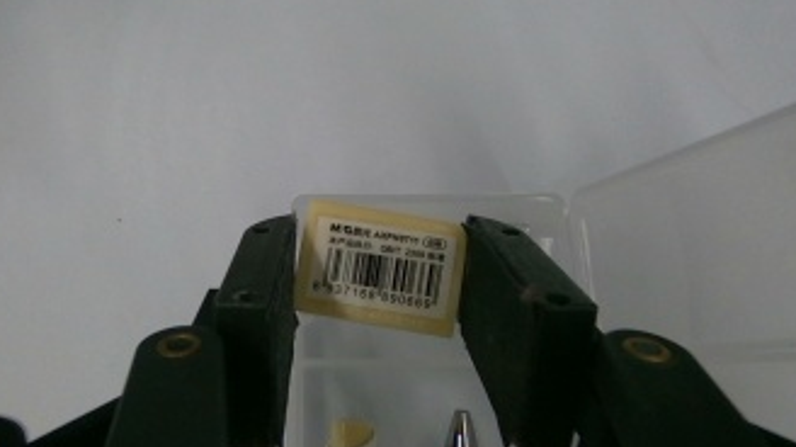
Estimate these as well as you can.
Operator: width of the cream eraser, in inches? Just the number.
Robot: 0.7
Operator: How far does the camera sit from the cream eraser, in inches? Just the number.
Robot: 3.4
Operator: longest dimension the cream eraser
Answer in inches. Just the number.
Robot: 1.1
